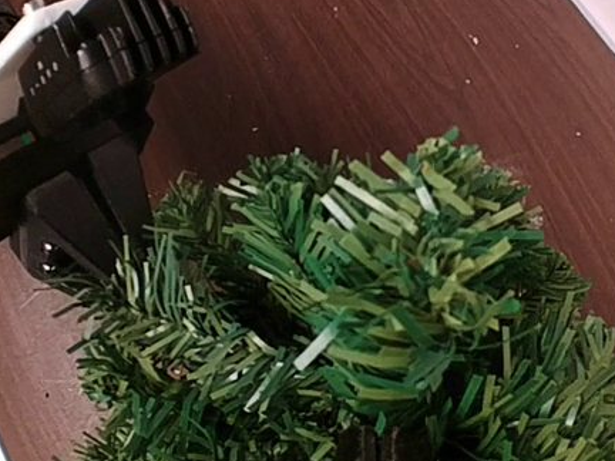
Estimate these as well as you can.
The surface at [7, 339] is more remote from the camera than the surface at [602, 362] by 22 cm.
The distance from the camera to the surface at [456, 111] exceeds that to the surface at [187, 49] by 29 cm.
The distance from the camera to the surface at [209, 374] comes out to 13 cm.
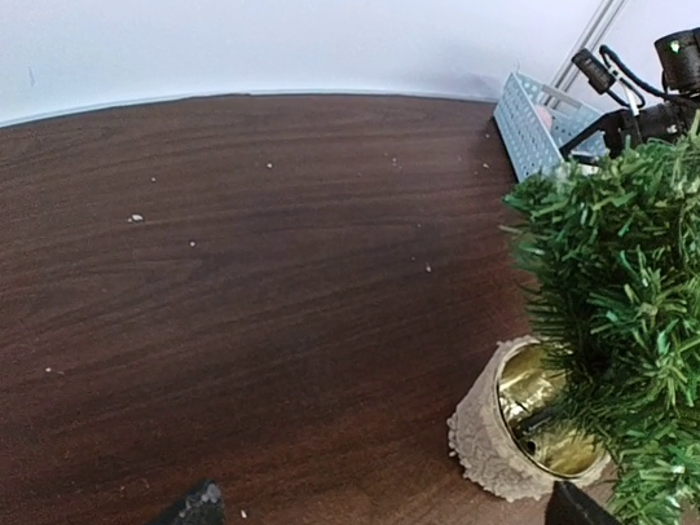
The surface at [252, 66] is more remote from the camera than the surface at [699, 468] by 39 cm.
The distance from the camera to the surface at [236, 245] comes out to 34 cm.
